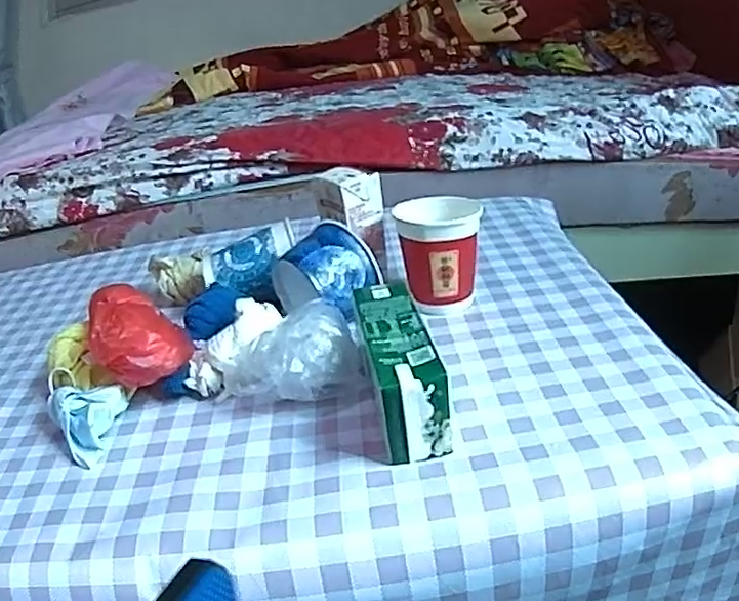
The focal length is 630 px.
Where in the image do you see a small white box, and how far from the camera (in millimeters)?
(352,195), 500 millimeters

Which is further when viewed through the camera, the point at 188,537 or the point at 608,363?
the point at 608,363

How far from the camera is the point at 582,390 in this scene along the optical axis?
384mm

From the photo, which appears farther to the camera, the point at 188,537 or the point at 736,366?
the point at 736,366

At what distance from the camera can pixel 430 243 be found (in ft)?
1.56

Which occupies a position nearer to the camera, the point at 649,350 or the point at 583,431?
the point at 583,431

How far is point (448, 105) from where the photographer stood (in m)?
0.95

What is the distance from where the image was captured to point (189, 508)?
33.2 cm

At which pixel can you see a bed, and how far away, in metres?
(510, 138), 0.835 metres

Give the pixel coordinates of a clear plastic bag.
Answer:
(295, 359)

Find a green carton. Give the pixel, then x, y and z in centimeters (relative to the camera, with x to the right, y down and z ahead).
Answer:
[403,372], at (1.8, 3.8, 33.3)

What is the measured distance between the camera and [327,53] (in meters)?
1.74

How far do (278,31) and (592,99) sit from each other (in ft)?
4.68

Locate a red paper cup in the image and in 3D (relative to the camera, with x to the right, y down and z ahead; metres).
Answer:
(439, 251), at (0.052, -0.037, 0.478)

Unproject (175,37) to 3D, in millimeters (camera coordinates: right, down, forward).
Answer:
(-732, -958, 2074)

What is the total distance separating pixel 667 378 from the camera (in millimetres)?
379

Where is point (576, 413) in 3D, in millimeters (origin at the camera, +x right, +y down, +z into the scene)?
(126, 68, 363)

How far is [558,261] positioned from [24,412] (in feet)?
1.62

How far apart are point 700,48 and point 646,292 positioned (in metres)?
0.78

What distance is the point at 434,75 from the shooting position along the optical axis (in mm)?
1492

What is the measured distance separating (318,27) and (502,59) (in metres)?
0.84

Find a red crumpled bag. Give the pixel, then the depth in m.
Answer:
(128,333), 0.405 m

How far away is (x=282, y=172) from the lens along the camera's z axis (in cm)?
83.2
